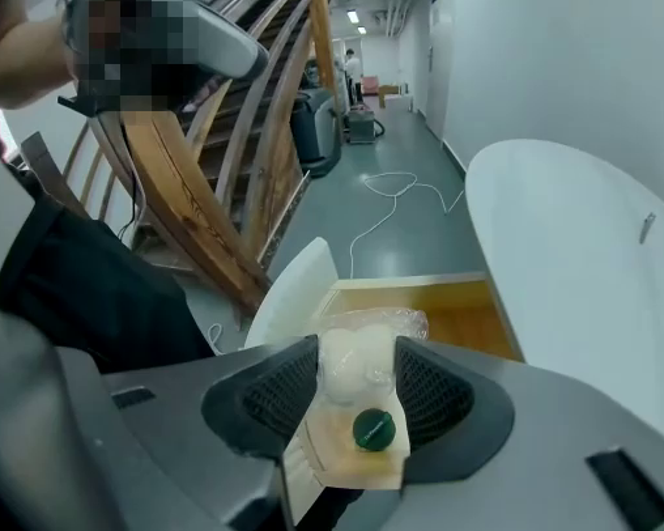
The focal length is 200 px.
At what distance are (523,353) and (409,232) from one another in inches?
47.01

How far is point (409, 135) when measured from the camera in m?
2.190

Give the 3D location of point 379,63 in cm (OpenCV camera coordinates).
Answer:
(91.7, -450.2, 301.1)

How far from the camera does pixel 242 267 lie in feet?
2.443

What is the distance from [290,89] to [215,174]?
2.719 ft

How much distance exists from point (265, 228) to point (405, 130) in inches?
100.82

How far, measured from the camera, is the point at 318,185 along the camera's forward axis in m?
1.653

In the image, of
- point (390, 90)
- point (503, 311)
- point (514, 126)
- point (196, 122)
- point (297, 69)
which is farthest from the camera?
point (390, 90)

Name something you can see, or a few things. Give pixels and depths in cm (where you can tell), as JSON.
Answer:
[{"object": "floor", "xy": [438, 175], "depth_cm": 149.6}, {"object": "bench", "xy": [595, 306]}, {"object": "open drawer", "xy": [431, 304], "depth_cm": 27.8}]

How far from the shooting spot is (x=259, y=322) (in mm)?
178

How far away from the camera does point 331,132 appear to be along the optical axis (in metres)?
1.581

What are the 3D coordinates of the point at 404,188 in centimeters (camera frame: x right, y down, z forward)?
(57.6, -61.4, 143.4)

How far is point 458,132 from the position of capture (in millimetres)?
1375

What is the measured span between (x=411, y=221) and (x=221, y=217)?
108.4 cm

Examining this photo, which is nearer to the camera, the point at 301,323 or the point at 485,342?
the point at 301,323

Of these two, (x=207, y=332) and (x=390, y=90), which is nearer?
(x=207, y=332)

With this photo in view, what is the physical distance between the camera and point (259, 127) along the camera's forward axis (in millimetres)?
1027

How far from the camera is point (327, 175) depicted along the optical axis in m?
1.732
